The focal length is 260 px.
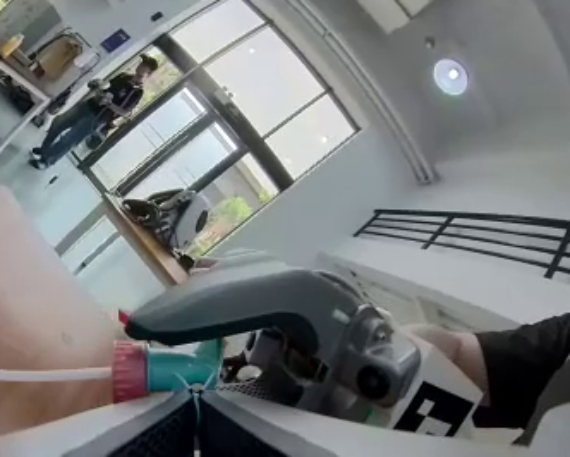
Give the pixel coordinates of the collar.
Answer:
[129, 370]

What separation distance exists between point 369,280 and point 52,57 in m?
6.04

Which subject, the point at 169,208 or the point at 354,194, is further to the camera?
the point at 354,194

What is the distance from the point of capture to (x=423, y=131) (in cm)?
475.7

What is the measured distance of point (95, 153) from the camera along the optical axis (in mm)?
3421

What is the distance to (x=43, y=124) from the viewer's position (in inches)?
108.31

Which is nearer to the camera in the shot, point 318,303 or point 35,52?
point 318,303

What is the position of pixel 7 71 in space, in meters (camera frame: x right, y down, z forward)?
(-1.651, -1.154, 0.952)

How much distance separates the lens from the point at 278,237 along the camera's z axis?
167.93 inches

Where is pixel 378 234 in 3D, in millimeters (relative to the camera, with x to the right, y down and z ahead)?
(1444, 75, 4174)

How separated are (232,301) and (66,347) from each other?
0.37m

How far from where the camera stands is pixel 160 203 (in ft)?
4.98

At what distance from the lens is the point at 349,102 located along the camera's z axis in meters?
4.68

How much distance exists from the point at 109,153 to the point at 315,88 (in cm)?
375.0

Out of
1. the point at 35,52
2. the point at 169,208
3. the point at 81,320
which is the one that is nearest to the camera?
the point at 81,320

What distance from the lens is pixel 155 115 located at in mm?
3792

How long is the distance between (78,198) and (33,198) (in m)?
1.05

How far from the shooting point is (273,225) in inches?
166.42
